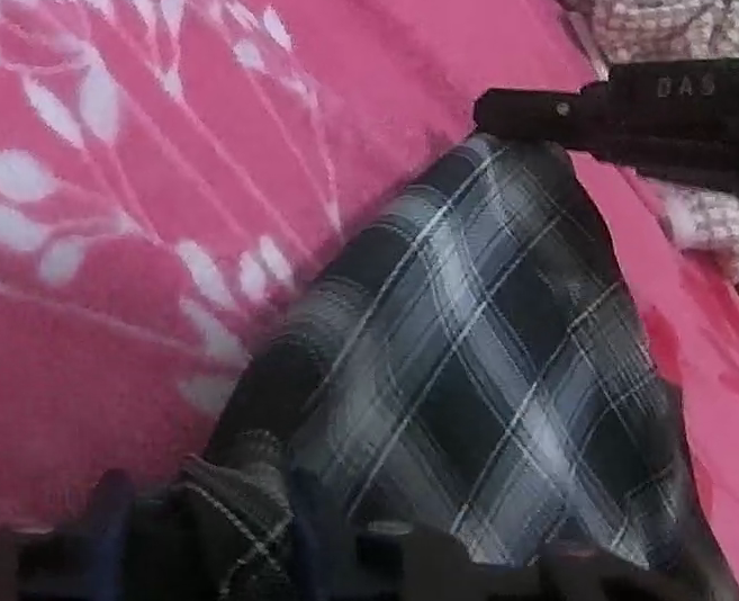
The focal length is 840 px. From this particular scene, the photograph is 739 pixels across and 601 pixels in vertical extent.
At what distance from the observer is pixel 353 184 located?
0.917ft

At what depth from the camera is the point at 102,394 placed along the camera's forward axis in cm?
16.9

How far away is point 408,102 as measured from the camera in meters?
0.337

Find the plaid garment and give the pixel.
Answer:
(470, 349)

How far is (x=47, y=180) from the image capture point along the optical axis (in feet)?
0.596

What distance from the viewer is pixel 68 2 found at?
0.212 meters

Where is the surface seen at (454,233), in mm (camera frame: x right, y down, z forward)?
(27, -20, 258)

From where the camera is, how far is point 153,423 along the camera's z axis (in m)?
0.175

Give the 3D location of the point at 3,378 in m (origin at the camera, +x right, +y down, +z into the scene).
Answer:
(-0.071, 0.016, 0.153)

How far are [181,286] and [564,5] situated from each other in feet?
1.596

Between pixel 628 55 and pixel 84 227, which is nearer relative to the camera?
pixel 84 227

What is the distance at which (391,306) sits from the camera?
22.0 cm

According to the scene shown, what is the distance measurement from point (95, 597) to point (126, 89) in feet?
0.523

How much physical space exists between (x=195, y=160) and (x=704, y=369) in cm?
35.4

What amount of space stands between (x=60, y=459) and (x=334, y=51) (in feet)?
0.675

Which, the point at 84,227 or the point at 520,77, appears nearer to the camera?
the point at 84,227

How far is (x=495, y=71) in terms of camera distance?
1.392 ft
